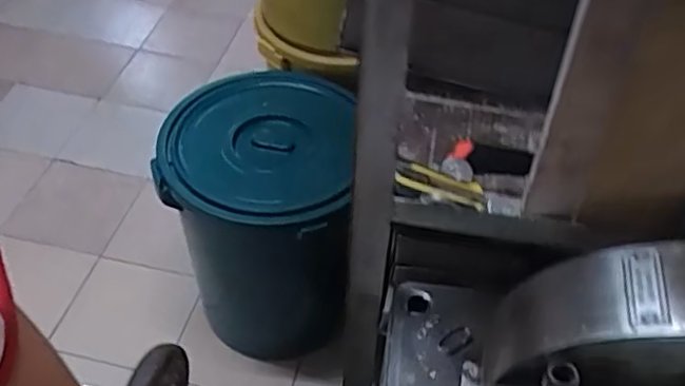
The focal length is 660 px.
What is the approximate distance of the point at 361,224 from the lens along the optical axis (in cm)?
71.8

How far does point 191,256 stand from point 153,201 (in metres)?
0.23

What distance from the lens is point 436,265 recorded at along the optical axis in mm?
1128

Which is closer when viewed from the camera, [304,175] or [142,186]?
[304,175]

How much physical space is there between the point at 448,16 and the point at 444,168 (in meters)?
0.17

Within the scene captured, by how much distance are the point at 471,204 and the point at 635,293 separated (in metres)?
0.25

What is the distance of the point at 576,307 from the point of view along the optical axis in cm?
46.0

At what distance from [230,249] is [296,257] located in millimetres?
191

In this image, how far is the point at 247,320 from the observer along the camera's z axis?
5.384 ft

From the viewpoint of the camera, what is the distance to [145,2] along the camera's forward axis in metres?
2.76

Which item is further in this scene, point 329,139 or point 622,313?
point 329,139

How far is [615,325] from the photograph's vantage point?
428 millimetres

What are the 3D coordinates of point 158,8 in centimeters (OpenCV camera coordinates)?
(-74.7, -74.7, 268.2)

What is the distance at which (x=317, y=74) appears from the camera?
1.46 m

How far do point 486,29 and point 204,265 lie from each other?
3.541 feet

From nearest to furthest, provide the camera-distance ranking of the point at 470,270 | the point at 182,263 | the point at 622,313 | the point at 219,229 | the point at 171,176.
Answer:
1. the point at 622,313
2. the point at 470,270
3. the point at 171,176
4. the point at 219,229
5. the point at 182,263

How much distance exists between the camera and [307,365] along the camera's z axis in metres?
1.53

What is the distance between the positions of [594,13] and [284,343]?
1.27 m

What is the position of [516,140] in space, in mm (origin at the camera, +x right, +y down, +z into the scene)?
(198, -59, 749)

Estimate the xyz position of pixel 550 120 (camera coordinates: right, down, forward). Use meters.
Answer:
(0.182, -0.063, 0.578)

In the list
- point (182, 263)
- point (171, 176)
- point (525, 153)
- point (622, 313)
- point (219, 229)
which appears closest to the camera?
point (622, 313)

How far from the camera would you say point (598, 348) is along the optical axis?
434 mm

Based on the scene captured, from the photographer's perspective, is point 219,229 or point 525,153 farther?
point 219,229
